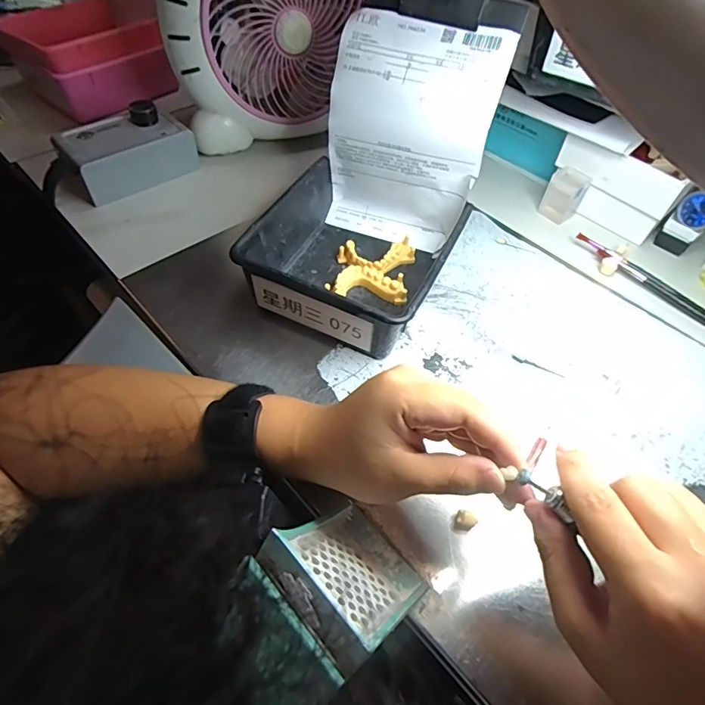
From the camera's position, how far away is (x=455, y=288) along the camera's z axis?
471mm

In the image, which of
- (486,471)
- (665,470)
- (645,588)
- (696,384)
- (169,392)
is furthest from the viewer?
(696,384)

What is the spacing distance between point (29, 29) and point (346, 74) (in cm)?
46.8

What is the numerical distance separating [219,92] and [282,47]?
87mm

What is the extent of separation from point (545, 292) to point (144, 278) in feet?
1.306

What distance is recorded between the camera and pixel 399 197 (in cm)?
48.3

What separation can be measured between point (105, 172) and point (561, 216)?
0.515 metres

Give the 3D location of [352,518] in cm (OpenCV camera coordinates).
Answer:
(0.0, 11.2, 31.6)

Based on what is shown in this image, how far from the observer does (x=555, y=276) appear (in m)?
0.491

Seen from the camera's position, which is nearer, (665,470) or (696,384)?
(665,470)

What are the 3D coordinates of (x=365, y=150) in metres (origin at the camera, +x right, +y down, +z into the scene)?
(0.013, -0.197, 0.455)

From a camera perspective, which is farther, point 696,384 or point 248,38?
point 248,38

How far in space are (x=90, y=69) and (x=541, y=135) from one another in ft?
1.862

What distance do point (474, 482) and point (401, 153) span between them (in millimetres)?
323

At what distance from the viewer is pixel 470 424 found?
24.4cm

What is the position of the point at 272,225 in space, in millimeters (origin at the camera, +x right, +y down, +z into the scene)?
(-72, -115, 423)

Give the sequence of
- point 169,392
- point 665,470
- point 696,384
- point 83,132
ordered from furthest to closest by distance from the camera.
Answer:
1. point 83,132
2. point 696,384
3. point 665,470
4. point 169,392

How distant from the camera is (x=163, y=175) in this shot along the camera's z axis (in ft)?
1.853

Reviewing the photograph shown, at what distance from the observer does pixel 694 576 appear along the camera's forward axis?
0.184m

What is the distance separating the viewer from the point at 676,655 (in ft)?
0.608

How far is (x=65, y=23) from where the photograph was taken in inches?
25.17

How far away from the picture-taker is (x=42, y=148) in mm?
551
